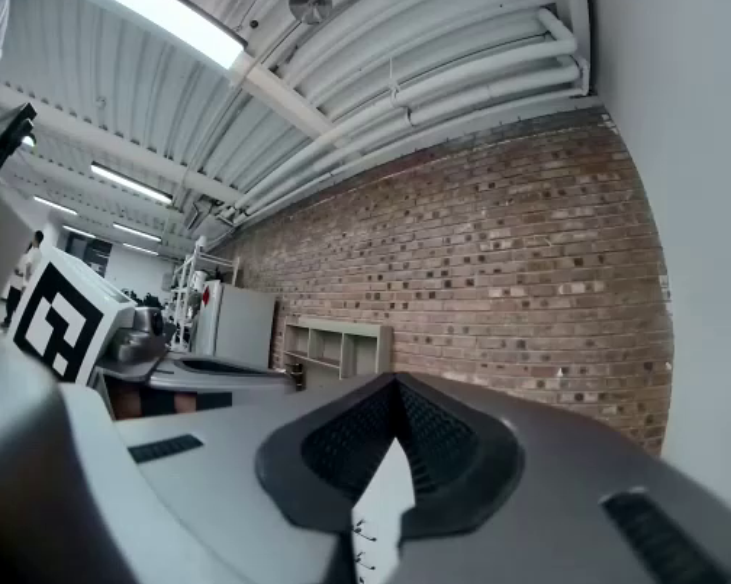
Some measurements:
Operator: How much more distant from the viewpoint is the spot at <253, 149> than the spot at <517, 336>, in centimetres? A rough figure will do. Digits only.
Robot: 104
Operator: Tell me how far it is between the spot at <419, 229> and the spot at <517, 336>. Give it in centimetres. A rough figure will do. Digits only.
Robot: 77
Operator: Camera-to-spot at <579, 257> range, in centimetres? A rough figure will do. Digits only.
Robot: 67
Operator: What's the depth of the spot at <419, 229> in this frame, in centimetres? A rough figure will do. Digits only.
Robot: 120
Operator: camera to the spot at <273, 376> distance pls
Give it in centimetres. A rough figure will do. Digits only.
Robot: 17
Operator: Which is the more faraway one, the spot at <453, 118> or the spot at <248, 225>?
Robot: spot at <248, 225>
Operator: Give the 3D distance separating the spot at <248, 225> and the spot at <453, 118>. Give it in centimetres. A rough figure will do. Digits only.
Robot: 300
